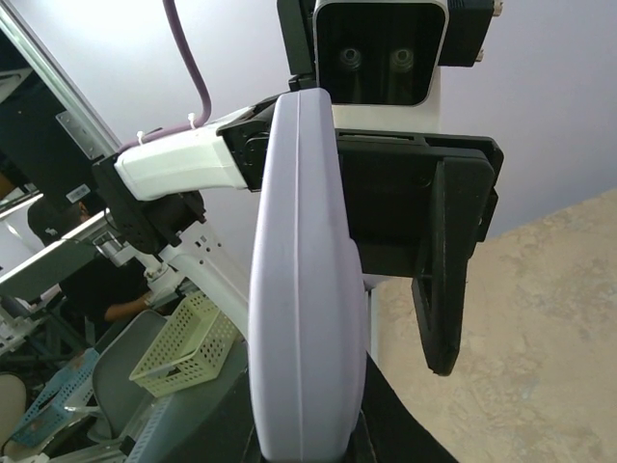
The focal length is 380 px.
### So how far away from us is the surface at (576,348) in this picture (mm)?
432 mm

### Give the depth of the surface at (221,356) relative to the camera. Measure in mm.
819 mm

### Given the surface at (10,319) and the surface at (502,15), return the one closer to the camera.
The surface at (502,15)

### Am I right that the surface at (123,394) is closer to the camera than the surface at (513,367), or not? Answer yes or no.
No

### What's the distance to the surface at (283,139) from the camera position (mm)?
65 mm

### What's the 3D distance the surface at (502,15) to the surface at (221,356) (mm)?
812 mm

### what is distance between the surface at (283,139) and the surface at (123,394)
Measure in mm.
1072 mm

